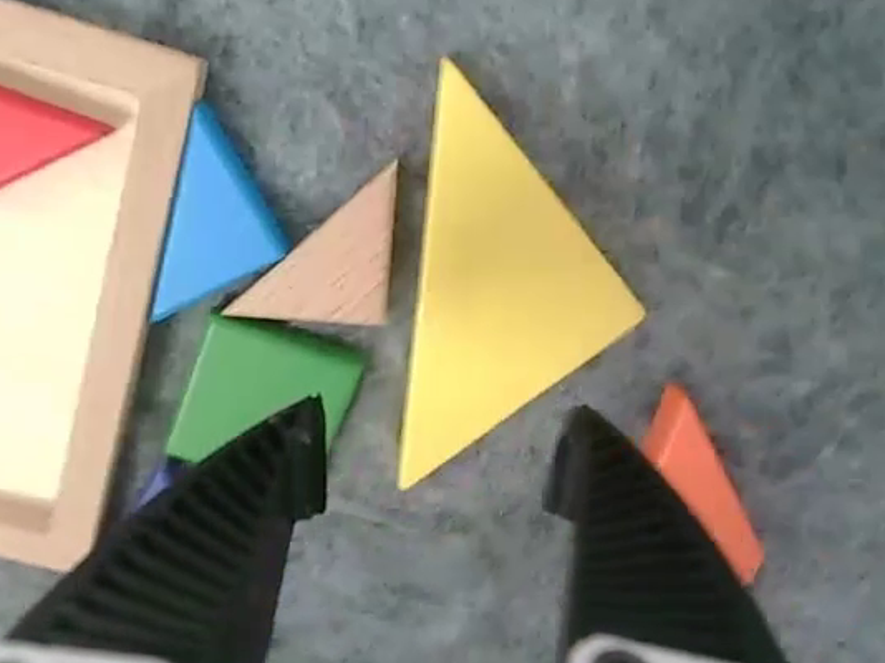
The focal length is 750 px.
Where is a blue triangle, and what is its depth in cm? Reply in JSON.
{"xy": [224, 232], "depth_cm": 15.3}
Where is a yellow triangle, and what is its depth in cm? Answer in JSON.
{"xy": [522, 302], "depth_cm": 15.9}
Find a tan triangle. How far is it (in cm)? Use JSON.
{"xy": [333, 274], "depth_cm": 15.6}
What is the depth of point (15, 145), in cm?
14.5
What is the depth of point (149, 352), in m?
0.171
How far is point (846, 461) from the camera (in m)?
0.175
